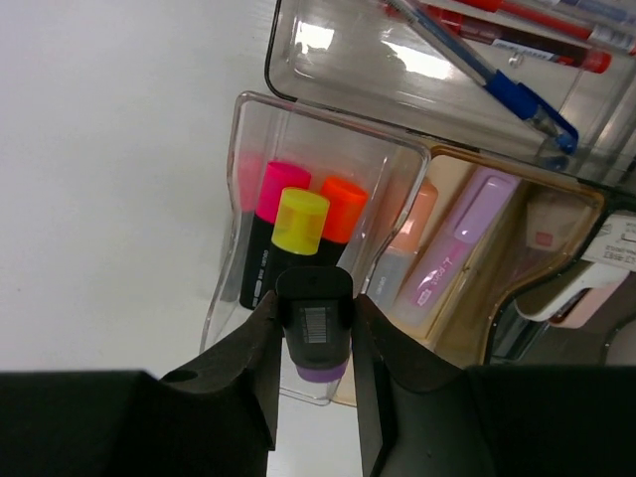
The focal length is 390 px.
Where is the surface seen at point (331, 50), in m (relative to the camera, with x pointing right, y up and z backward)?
(0.003, 0.098, -0.198)

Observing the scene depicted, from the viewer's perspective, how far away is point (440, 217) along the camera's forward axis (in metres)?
0.238

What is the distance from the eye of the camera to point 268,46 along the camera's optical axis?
19.9 centimetres

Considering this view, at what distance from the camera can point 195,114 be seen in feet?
0.720

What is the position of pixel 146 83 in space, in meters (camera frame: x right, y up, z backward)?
(-0.098, 0.087, -0.213)

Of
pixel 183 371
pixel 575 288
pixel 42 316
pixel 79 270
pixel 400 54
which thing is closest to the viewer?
pixel 183 371

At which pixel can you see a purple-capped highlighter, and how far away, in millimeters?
[316, 331], 131 millimeters

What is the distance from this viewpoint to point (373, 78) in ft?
0.668

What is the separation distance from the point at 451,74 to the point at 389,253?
0.339 ft

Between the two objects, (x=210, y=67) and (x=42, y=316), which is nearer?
(x=210, y=67)

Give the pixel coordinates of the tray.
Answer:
(236, 134)

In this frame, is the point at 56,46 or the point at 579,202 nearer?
the point at 579,202

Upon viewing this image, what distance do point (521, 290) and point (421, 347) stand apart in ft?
0.447

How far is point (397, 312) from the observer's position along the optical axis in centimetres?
26.2

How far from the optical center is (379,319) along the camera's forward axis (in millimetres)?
112

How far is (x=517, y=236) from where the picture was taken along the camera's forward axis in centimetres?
22.8

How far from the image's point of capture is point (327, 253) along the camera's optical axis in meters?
0.229

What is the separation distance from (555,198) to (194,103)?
199 millimetres

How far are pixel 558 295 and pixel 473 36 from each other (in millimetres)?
151
